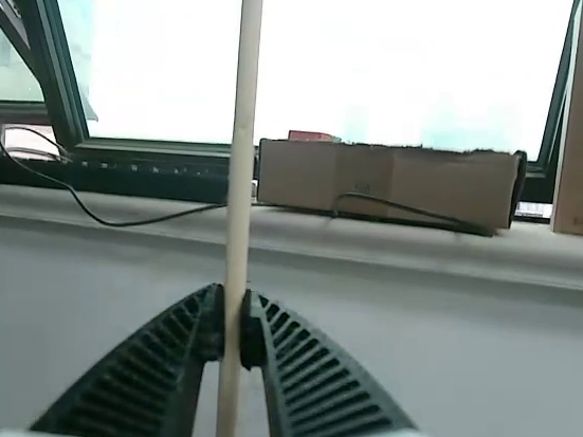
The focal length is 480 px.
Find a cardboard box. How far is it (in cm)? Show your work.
Position in the image: (470, 185)
Opposite edges: (259, 176), (520, 191)
Size in the image = sqrt((520 - 259)^2 + (191 - 176)^2) = 261 px
True size: about 17.3 cm
Distance = focal length * true size / size in the image = 480 * 17.3 / 261 = 31.8 cm
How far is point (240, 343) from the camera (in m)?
0.126
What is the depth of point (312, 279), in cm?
37.5
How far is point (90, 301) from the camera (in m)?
0.440
